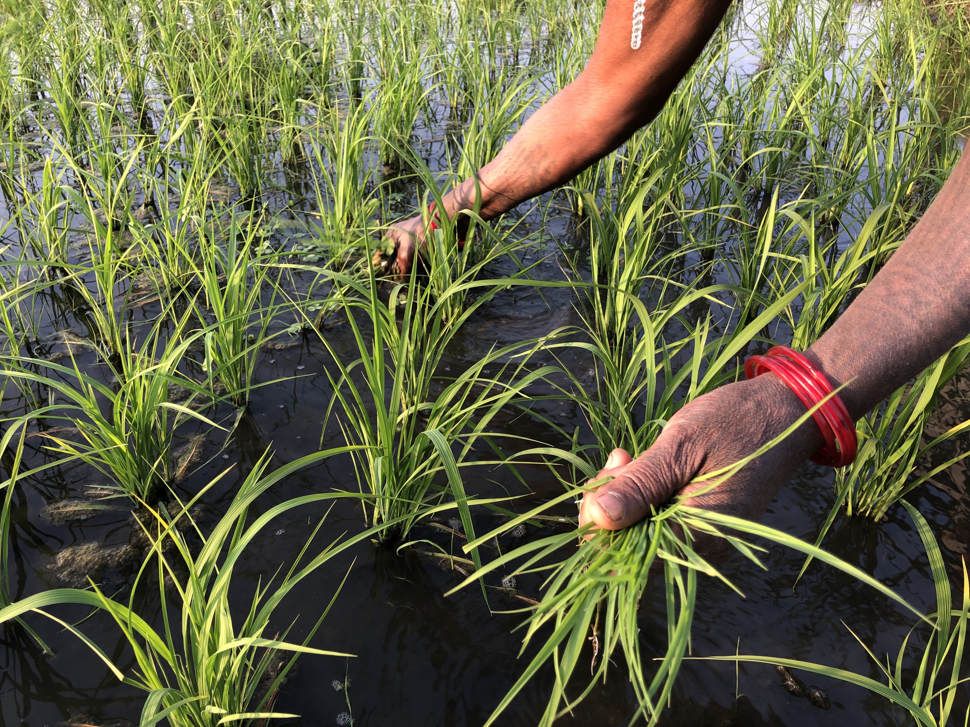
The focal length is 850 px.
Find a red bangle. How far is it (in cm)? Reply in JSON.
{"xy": [810, 397], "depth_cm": 44.9}
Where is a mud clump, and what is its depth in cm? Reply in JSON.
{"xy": [91, 561], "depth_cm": 61.6}
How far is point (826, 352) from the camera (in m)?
0.45
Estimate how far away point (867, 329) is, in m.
0.45
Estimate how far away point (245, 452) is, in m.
0.72
